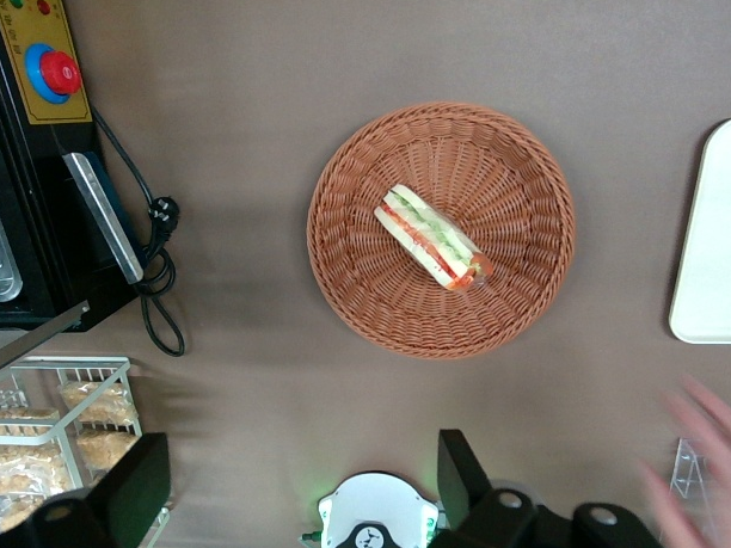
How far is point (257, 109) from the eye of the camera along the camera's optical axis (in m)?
0.546

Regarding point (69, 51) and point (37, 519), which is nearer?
point (37, 519)

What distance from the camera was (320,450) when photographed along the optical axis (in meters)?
0.709

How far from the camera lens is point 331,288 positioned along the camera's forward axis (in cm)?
55.3

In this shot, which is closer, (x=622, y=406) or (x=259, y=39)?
(x=259, y=39)

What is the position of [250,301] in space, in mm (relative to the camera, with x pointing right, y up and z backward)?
(-158, -38, -635)

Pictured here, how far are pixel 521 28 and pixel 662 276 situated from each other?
1.095 ft

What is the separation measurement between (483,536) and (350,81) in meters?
0.513

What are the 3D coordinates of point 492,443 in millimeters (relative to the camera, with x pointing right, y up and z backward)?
(185, -247, -667)

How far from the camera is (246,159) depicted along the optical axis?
56.8 centimetres

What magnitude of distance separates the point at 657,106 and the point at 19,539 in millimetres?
604

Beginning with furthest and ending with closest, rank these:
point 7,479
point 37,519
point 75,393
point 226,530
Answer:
point 226,530 → point 75,393 → point 7,479 → point 37,519

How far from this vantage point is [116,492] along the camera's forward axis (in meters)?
0.109

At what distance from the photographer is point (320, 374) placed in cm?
66.3

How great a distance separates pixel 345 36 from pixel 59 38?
1.027ft

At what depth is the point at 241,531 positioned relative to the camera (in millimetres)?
790

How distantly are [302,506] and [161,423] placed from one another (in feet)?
0.875

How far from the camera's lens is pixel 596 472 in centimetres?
66.2

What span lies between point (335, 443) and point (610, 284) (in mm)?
447

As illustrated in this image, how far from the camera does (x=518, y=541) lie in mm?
91

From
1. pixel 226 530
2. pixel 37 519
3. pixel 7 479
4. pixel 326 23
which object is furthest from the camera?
pixel 226 530

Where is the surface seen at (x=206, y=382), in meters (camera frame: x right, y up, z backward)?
(-0.240, -0.164, -0.691)

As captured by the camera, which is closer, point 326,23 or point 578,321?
point 326,23
